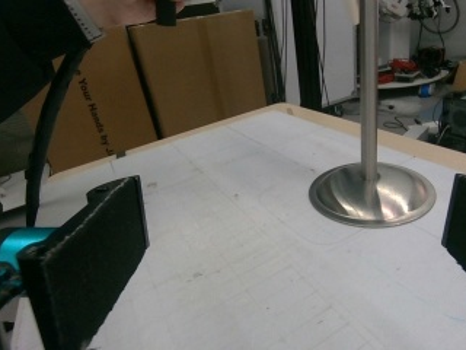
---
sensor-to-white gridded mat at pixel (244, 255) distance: 32 cm.
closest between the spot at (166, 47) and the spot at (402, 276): The spot at (402, 276).
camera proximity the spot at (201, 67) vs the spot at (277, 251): The spot at (277, 251).
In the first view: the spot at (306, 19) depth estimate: 130 cm.
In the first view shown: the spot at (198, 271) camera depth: 32 cm.
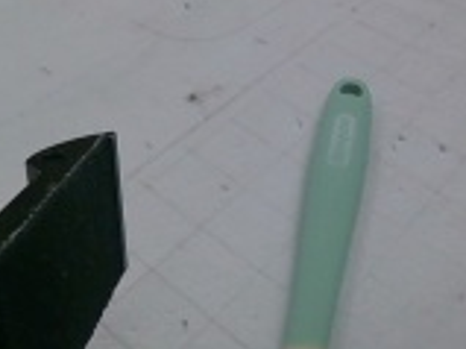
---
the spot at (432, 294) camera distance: 18 cm.
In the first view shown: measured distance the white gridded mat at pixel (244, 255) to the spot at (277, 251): 3 cm.
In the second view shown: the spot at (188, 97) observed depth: 23 cm.
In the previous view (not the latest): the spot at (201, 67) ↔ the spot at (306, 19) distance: 91 cm.
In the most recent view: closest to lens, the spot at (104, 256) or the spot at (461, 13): The spot at (104, 256).
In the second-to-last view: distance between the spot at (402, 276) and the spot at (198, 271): 19 cm.
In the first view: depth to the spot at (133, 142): 214 cm.
